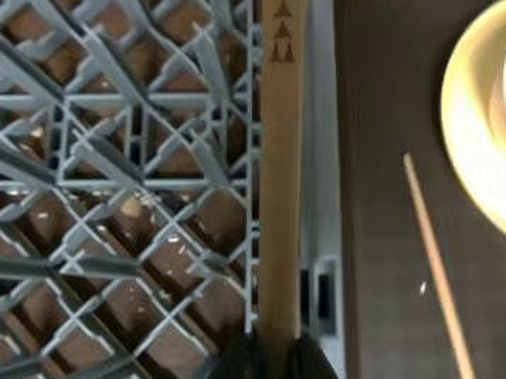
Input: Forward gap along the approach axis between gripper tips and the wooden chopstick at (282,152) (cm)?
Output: Looks like 1.0 centimetres.
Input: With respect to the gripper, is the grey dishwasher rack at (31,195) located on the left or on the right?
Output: Left!
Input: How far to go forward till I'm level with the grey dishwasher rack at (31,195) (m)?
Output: About 0.183 metres, forward only.
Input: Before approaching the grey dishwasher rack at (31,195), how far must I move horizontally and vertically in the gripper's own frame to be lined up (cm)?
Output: You'd move 15.0 centimetres to the left and 5.2 centimetres down.
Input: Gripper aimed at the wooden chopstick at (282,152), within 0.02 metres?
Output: nope
